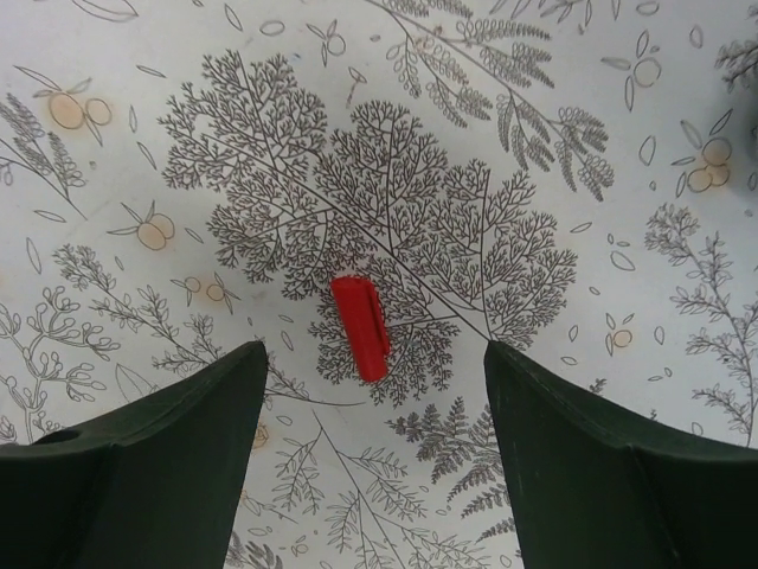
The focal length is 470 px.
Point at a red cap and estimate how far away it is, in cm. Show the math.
Pixel: (357, 299)
Opposite edges: (346, 333), (383, 321)
Size in the image = √((383 − 346)² + (333 − 321)²) = 39 px
True size ≈ 1.5 cm
Depth = focal length × true size ÷ size in the image = 470 × 1.5 ÷ 39 = 18.1 cm
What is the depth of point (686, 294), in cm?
17.2
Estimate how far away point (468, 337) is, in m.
0.181
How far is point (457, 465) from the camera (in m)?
0.207
